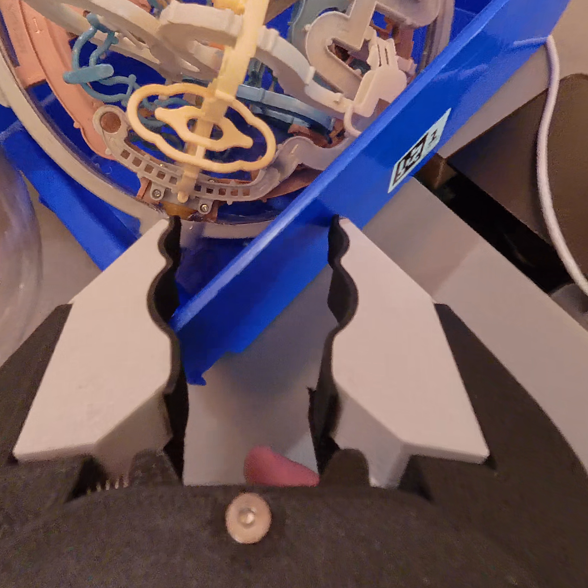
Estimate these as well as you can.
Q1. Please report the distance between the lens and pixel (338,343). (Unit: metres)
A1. It's about 0.083 m away.

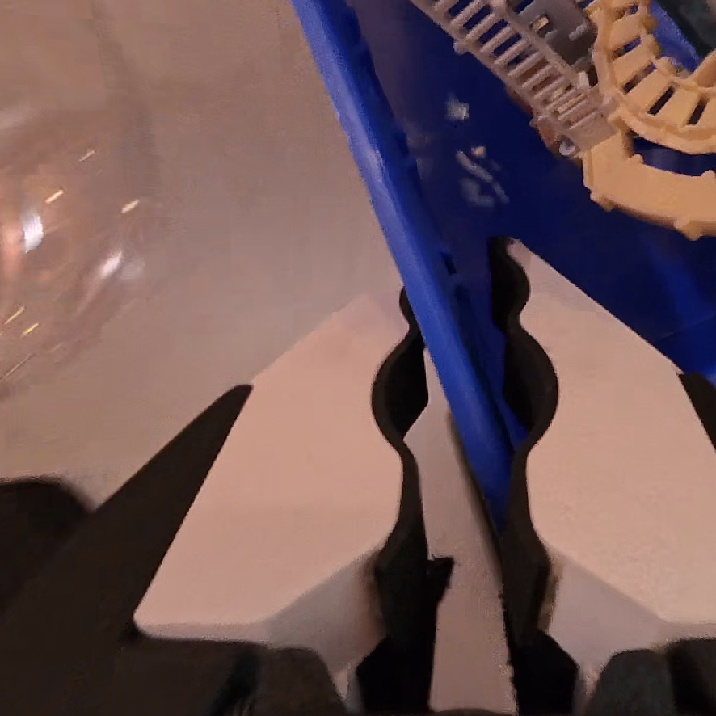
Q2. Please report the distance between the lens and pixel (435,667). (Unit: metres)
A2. It's about 0.287 m away.

